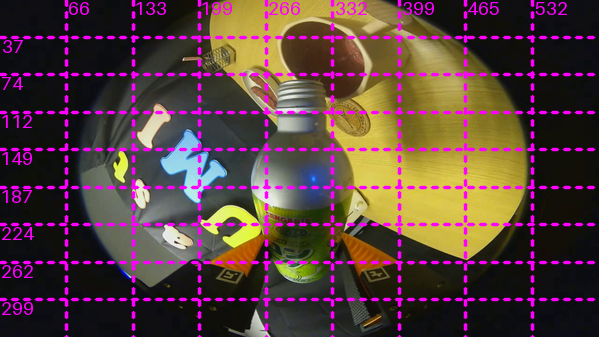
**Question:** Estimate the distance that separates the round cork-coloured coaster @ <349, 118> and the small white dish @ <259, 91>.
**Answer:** 31.2 cm

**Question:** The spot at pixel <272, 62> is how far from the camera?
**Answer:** 26.2 cm

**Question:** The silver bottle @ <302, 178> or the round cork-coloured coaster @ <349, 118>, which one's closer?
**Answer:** The silver bottle

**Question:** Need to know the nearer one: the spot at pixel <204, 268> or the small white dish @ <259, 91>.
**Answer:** The spot at pixel <204, 268>

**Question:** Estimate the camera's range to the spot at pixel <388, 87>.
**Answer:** 16.1 cm

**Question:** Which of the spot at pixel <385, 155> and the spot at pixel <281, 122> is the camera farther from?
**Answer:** The spot at pixel <385, 155>

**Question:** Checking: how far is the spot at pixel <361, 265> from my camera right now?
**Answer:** 8.3 cm

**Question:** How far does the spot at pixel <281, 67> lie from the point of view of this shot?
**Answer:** 26.2 cm

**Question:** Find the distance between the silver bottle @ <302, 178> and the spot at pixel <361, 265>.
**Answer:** 8.1 cm

